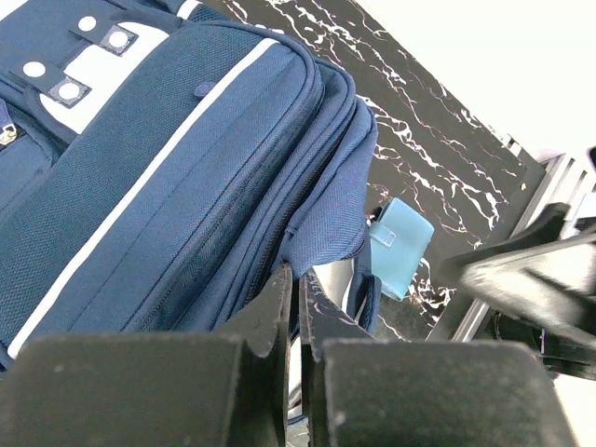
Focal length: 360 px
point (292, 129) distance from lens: 182 mm
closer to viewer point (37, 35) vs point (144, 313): Point (144, 313)
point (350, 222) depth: 155 mm
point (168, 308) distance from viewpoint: 156 mm
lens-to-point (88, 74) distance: 304 mm
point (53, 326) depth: 162 mm
